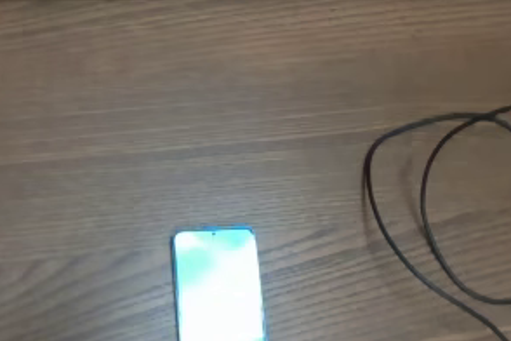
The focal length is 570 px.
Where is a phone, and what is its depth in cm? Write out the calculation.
Location: (216, 261)
Edges: (177, 323), (262, 315)
Size in pixels = sqrt((262 - 177)^2 + (323 - 315)^2) = 85 px
Real size ≈ 7.5 cm
Distance from the camera = focal length * real size / size in pixels = 570 * 7.5 / 85 = 50.3 cm
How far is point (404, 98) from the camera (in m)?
0.604
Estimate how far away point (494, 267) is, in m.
0.578
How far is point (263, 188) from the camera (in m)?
0.543
